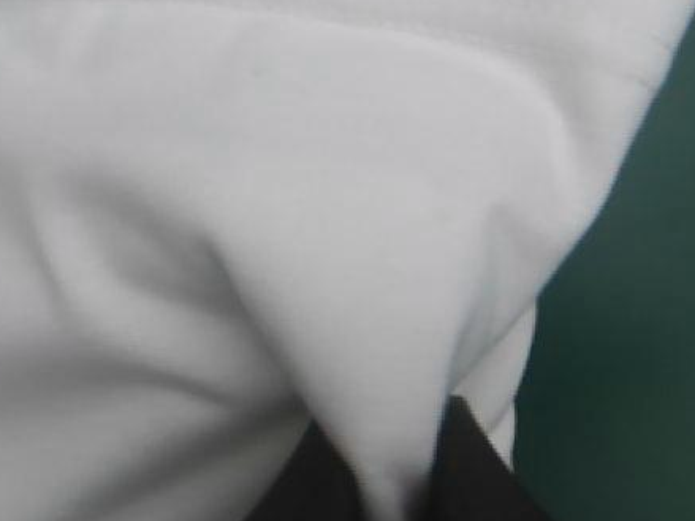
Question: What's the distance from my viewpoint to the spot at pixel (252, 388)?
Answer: 0.130 metres.

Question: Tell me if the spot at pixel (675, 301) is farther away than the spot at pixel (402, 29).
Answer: Yes.

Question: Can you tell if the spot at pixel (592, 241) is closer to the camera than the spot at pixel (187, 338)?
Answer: No.

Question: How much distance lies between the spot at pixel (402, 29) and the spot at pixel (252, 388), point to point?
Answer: 0.069 metres.

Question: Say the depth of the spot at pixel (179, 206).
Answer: 0.129 metres.

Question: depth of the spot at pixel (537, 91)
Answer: 0.140 metres.

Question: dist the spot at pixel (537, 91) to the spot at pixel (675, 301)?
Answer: 0.067 metres.

